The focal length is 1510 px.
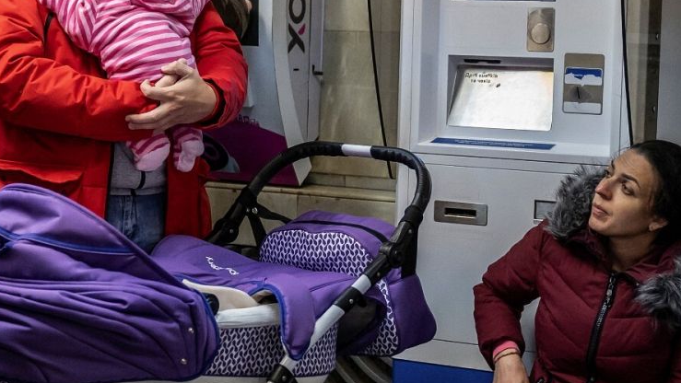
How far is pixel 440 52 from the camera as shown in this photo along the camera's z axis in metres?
3.98

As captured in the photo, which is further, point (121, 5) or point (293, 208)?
point (293, 208)

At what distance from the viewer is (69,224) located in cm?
283

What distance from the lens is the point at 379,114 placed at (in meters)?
4.56

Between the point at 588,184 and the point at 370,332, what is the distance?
68 cm

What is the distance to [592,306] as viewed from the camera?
351 cm

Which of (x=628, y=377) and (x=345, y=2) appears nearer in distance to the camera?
(x=628, y=377)

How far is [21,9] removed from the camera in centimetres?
333

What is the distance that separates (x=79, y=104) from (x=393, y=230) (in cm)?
74

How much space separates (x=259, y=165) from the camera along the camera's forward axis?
4.40m

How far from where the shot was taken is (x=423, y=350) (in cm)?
398

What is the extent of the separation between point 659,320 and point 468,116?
2.69 ft

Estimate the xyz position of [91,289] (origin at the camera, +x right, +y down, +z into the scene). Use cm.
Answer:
(-46, 18, 277)

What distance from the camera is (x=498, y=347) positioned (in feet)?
11.9

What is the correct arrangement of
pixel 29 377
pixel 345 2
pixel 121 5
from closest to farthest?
pixel 29 377 < pixel 121 5 < pixel 345 2

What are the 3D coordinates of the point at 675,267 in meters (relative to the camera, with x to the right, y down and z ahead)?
(0.73, 0.17, 3.41)

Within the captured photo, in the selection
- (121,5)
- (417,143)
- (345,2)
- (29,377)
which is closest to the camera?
(29,377)

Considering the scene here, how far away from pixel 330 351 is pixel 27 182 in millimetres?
821

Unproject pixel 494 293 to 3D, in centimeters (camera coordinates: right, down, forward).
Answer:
(37, 25, 372)

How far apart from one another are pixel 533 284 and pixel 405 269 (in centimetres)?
53

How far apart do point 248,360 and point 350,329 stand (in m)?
0.27

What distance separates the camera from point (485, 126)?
155 inches

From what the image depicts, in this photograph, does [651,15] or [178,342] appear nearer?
[178,342]
